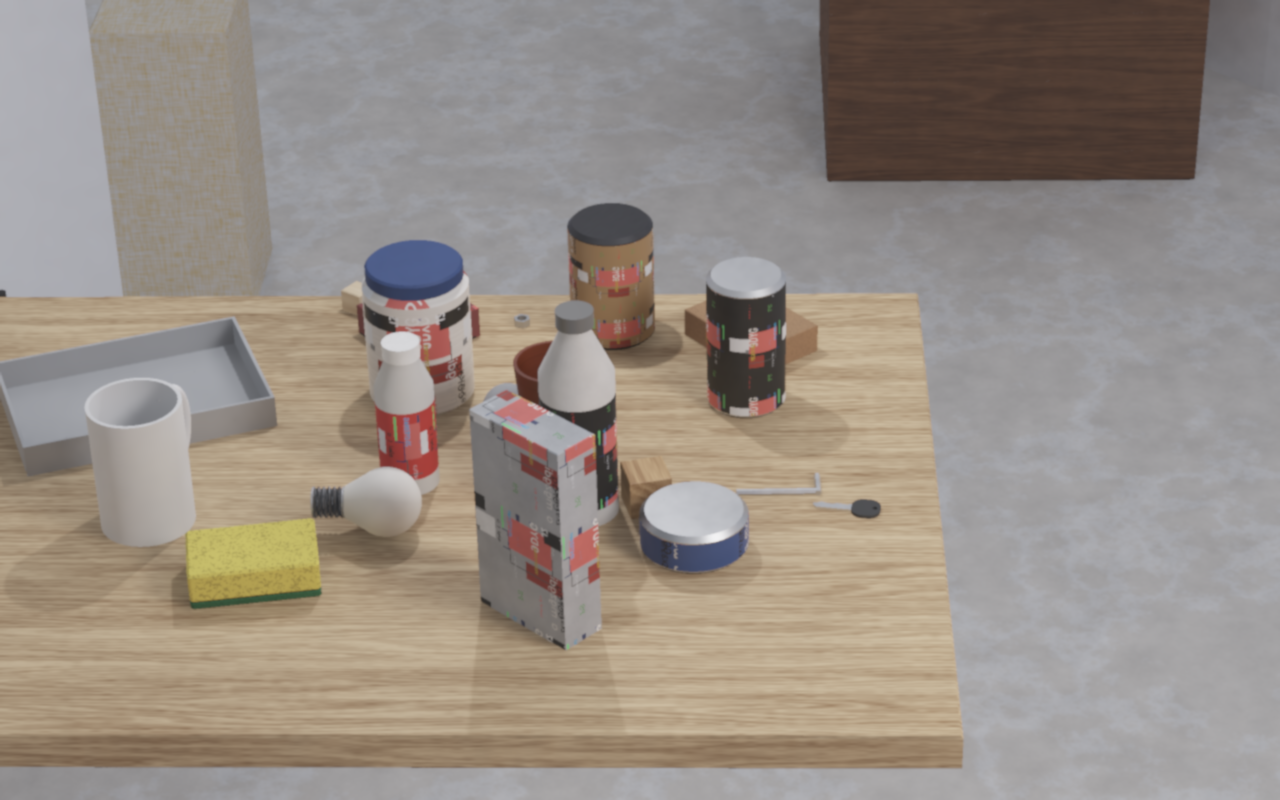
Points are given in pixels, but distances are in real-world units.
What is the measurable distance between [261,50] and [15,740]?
3349 mm

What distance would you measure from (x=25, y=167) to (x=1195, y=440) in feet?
5.538

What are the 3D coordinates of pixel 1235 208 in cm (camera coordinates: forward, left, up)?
(475.9, -95.7, 30.8)

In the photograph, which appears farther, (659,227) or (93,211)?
(659,227)

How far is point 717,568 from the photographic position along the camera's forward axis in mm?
2278

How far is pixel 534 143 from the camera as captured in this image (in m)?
5.011

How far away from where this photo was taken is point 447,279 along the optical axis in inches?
95.58

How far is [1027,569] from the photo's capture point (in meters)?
3.912

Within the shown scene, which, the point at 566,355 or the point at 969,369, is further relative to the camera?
the point at 969,369

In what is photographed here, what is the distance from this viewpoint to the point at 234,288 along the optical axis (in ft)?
14.795

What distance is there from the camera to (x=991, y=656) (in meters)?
3.751

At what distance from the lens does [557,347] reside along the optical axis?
2274 millimetres

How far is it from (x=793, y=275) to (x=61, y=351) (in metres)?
2.198

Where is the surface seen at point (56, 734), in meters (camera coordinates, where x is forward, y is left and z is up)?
(2.128, 0.420, -0.240)

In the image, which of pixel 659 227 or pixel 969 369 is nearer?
pixel 969 369

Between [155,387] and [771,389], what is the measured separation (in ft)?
1.665

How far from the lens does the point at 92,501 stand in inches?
93.97
